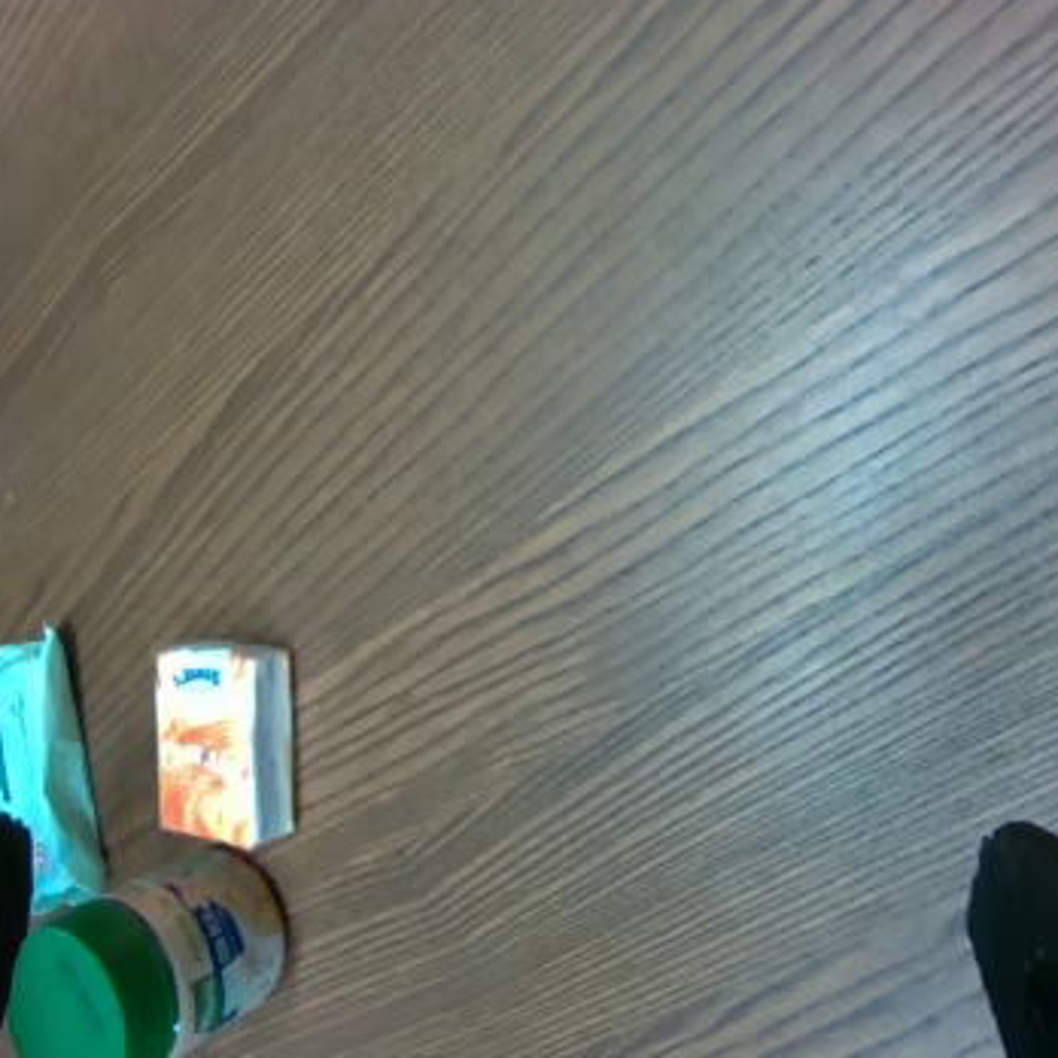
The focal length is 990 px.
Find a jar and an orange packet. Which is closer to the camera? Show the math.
Jar: at (153, 965), depth ≈ 34.4 cm
Orange packet: at (220, 679), depth ≈ 38.2 cm
Comparison: 34.4 < 38.2
Answer: jar
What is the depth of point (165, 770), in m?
0.399
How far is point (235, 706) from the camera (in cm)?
37.8
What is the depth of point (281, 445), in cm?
39.8
